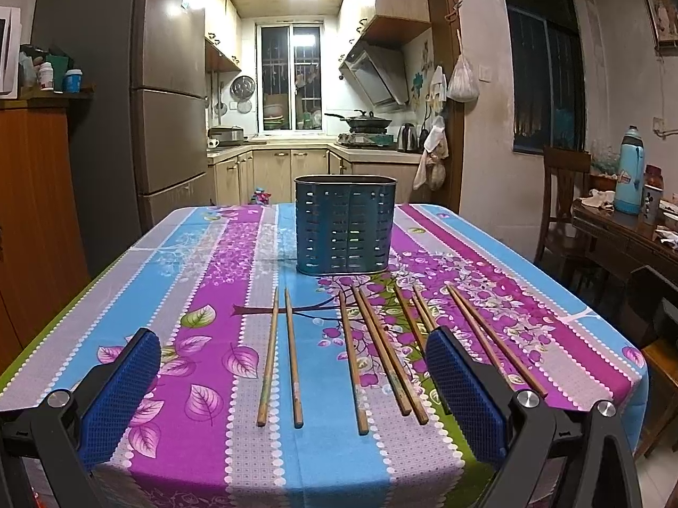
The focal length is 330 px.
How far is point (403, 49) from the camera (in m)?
2.19
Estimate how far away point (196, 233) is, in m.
0.69
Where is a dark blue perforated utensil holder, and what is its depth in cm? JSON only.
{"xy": [344, 215], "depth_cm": 46.4}
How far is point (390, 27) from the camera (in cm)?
178.8
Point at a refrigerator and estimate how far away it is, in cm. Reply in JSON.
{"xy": [128, 16], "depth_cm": 80.9}
